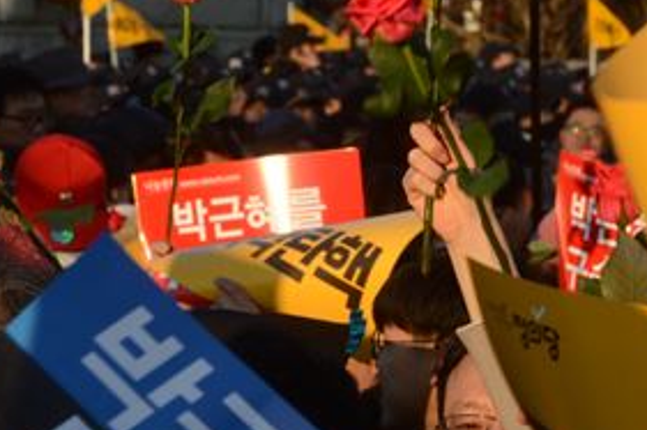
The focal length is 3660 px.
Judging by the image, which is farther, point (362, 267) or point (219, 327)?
point (362, 267)

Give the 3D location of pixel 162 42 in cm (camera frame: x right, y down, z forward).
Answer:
(-86, -93, 1960)

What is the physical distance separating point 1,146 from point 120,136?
0.57m

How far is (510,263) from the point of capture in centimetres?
456

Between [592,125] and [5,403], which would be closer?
[5,403]

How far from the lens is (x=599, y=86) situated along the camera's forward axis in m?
3.06

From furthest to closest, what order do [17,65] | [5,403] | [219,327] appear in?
[17,65]
[219,327]
[5,403]

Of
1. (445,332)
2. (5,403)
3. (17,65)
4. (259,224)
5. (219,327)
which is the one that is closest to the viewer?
(5,403)

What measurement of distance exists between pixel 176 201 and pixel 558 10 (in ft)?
97.3

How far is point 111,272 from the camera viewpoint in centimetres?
340

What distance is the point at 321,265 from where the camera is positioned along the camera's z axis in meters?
7.56

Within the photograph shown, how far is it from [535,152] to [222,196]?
4.10ft

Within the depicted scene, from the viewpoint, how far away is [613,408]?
3.54 meters

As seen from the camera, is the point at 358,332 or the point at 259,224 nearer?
the point at 358,332

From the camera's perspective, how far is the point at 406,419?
6297 mm

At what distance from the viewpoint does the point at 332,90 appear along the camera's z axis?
17.4m

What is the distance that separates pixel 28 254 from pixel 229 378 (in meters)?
3.31

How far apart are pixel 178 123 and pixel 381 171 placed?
2.74 feet

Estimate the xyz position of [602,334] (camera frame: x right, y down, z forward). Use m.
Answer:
(0.27, 0.12, 3.55)

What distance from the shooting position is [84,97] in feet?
42.1

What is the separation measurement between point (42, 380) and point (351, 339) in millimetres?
3483

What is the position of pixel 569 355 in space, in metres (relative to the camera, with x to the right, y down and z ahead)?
(0.24, 0.14, 3.56)

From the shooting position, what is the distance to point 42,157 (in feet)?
29.6
